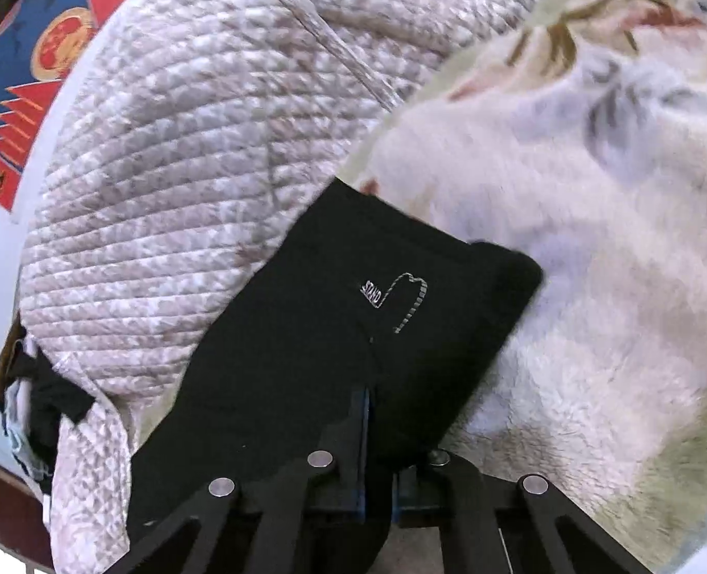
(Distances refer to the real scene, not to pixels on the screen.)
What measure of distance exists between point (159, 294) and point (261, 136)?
30.4cm

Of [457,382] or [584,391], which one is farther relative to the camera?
[457,382]

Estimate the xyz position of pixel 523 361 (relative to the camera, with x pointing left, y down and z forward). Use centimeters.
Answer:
(-7.8, 3.3, 12.8)

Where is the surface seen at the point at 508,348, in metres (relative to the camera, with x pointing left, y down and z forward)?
(-0.074, 0.028, 0.137)

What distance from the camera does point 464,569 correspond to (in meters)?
0.039

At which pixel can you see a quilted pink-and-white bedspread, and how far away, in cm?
(180, 187), 40.2 cm

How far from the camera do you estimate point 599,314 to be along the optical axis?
109 mm

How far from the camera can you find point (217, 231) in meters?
0.439

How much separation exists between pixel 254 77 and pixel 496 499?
1.478 feet

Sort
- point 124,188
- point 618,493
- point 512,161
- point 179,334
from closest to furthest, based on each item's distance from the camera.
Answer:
point 618,493, point 512,161, point 124,188, point 179,334

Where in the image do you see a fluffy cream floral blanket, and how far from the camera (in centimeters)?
[608, 290], 10.9 centimeters

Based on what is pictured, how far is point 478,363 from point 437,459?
0.076m

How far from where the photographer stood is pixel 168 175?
38.8cm

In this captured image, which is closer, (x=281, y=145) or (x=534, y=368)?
(x=534, y=368)

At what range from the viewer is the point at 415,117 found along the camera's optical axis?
307 millimetres

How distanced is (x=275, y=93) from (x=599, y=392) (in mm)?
446

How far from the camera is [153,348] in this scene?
490mm

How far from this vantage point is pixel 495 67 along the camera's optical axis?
28.4 cm

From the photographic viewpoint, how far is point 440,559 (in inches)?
3.79

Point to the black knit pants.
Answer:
(356,300)
